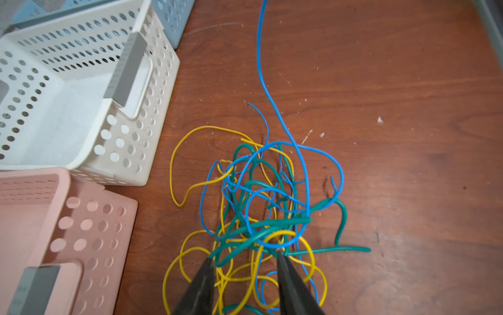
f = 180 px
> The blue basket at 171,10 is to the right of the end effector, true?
No
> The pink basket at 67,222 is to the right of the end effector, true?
No
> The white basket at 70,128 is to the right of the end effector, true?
No
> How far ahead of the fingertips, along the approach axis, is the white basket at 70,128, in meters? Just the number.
0.214
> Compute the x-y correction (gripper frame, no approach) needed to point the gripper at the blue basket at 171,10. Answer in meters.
0.113 to the left and 0.158 up
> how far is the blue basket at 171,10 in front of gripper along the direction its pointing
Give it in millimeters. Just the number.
267
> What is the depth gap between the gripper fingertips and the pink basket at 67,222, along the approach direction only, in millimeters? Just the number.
36
